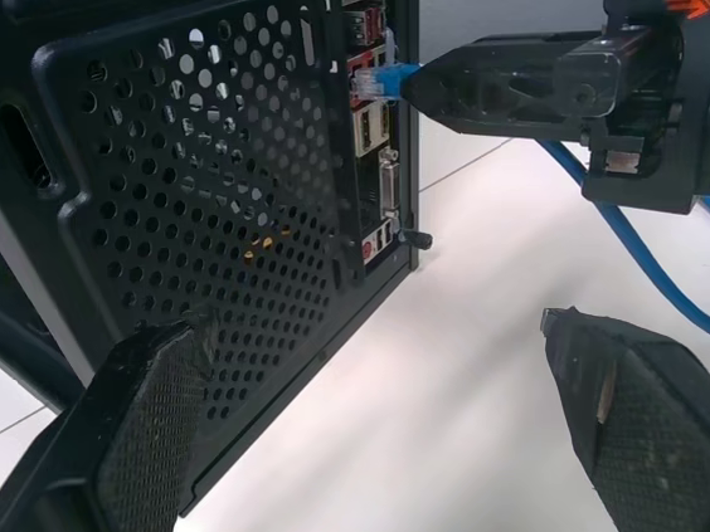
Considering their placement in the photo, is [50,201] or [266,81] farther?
[266,81]

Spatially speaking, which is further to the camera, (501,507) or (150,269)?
(501,507)

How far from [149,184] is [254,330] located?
76mm

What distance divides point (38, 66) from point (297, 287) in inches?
4.92

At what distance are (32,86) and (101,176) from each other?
0.03m

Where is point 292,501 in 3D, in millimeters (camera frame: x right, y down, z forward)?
(-25, 96, 197)

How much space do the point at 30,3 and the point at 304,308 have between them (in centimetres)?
14.6

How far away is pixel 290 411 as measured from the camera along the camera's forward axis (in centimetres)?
23.3

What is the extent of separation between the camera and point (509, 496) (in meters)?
0.19

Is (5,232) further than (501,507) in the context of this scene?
No

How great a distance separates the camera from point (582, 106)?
0.355 ft

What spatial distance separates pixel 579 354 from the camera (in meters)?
0.09

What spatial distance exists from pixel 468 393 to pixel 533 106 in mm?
137

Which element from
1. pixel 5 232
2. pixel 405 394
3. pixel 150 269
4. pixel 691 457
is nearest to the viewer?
pixel 691 457

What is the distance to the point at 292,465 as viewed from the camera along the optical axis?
0.690 ft

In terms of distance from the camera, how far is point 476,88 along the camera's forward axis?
6.28 inches

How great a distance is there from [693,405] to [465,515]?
146 mm

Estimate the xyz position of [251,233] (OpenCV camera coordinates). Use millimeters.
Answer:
(-37, -12, 179)

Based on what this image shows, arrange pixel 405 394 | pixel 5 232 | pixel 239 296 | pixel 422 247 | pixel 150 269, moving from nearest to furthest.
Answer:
1. pixel 5 232
2. pixel 150 269
3. pixel 239 296
4. pixel 405 394
5. pixel 422 247

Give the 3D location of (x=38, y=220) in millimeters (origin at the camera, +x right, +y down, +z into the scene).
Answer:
(-77, -11, 118)

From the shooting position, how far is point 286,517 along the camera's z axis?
0.19m

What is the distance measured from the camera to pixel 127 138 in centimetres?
13.0

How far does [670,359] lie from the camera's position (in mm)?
71
